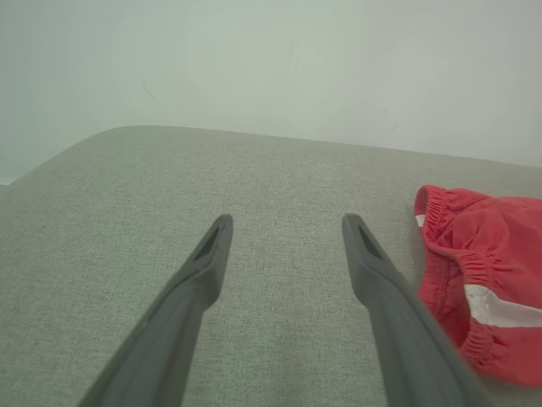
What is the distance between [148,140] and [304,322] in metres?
0.381

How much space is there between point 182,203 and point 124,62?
515 millimetres

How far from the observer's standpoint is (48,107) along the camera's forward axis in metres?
0.688

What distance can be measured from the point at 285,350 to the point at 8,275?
0.225m

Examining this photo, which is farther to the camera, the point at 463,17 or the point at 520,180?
the point at 463,17

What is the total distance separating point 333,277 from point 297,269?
31mm

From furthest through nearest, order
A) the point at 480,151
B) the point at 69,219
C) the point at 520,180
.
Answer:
the point at 480,151
the point at 520,180
the point at 69,219

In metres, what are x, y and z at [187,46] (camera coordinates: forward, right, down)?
(0.605, -0.179, -0.338)

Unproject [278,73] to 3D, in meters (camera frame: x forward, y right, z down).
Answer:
(0.621, 0.016, -0.290)

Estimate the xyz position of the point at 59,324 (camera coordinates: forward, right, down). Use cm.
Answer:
(18.5, -14.5, 8.3)

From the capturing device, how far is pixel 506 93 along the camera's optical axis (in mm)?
606

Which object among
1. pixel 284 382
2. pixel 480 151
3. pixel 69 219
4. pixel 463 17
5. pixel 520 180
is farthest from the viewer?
pixel 480 151

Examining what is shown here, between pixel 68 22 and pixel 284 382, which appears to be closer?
pixel 284 382

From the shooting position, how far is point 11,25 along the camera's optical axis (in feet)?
1.964

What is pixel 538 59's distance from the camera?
56.4cm

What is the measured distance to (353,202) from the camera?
12.09 inches

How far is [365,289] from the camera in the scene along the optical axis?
0.081 metres

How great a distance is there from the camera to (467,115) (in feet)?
2.094

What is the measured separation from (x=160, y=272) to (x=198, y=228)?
5.7cm

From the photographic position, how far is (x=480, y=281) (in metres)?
0.162

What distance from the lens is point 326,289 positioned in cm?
21.5

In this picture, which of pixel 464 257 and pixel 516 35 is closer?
pixel 464 257
